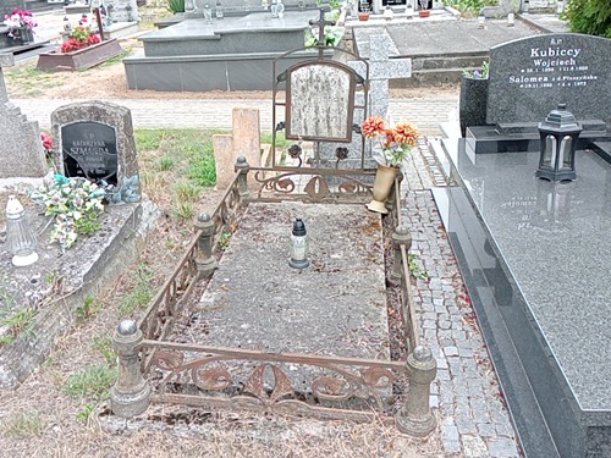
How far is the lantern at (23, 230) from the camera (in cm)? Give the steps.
Endpoints: (9, 196), (28, 266)
Real size ≈ 34.8 cm
Size in the image = √((28 - 9)² + (266 - 196)²) = 73 px
Focal length ≈ 630 px
Distance = focal length × real size / size in the image = 630 × 34.8 / 73 = 300.3 cm
